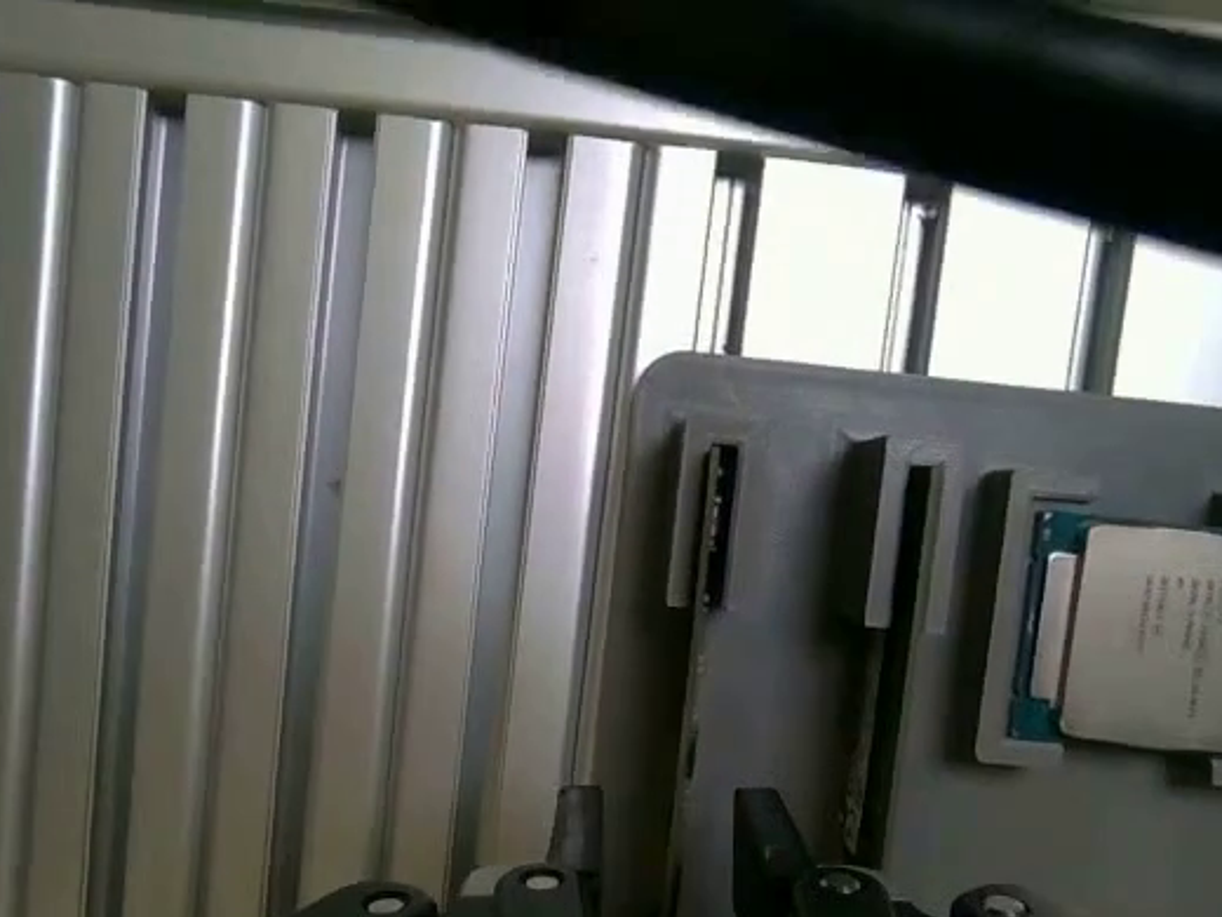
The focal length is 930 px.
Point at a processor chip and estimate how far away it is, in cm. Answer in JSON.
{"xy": [1173, 600], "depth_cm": 17.6}
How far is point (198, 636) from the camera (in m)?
0.204
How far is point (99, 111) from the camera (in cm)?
19.6
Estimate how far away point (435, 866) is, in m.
0.205
